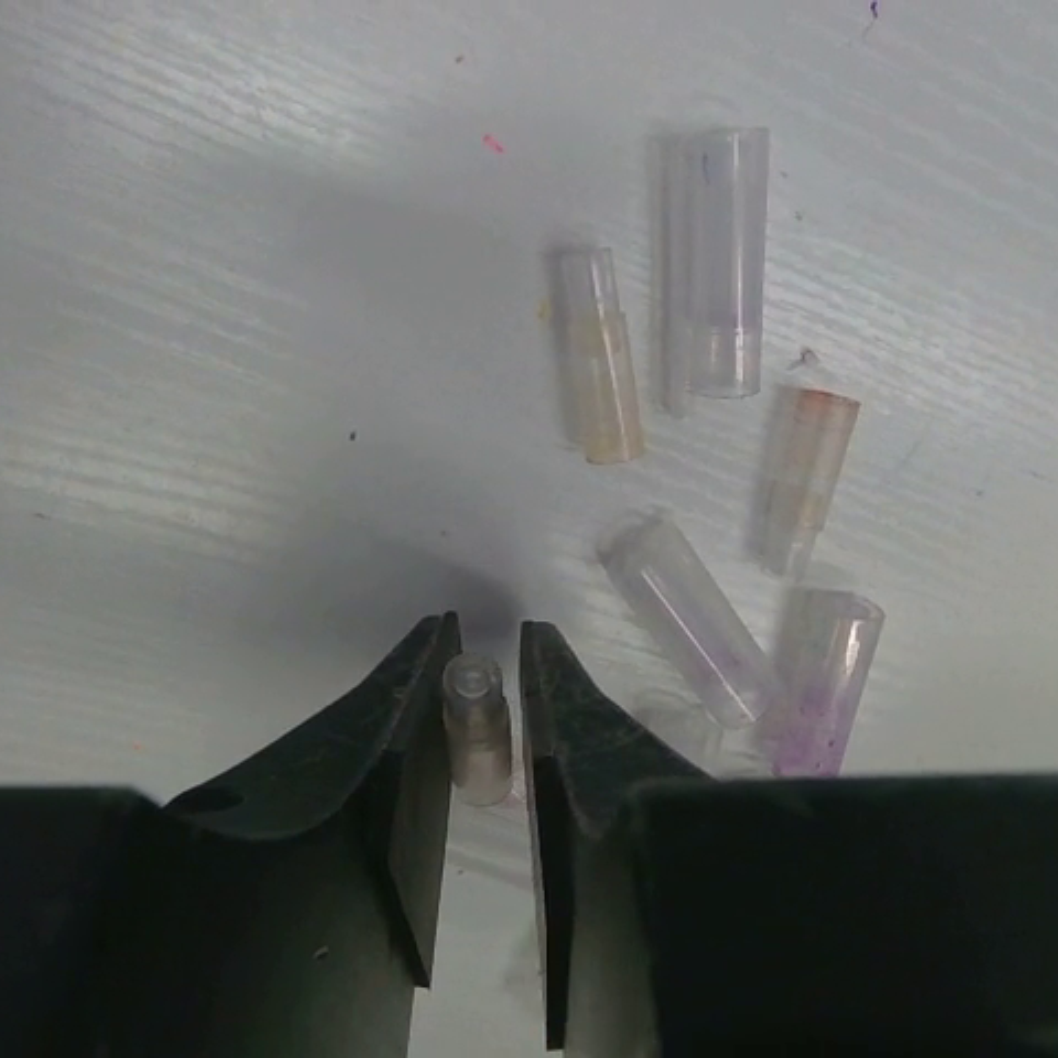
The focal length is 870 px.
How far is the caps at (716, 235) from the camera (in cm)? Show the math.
True span ≈ 4.0 cm
Endpoints: (710, 392), (721, 130)
Span in the image = √((721 - 710)² + (392 - 130)²) = 262 px
Depth = focal length · true span / span in the image = 870 · 4.0 / 262 = 13.3 cm
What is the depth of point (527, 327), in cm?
13.7
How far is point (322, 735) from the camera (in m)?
0.093
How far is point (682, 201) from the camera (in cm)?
13.3
